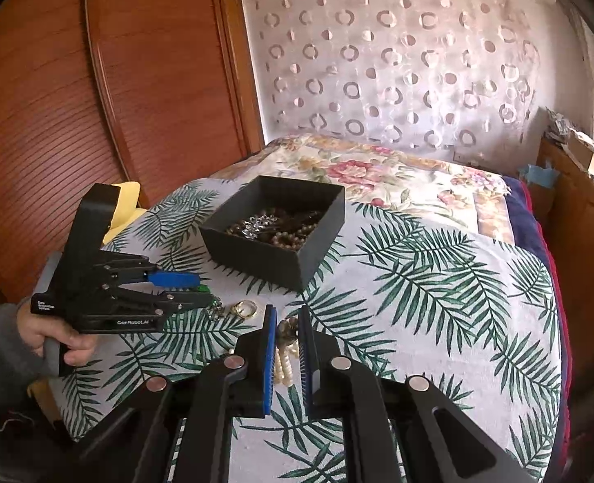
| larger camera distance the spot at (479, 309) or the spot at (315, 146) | The spot at (315, 146). |
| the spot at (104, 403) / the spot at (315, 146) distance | 138 centimetres. |
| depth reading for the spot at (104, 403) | 16 centimetres. |
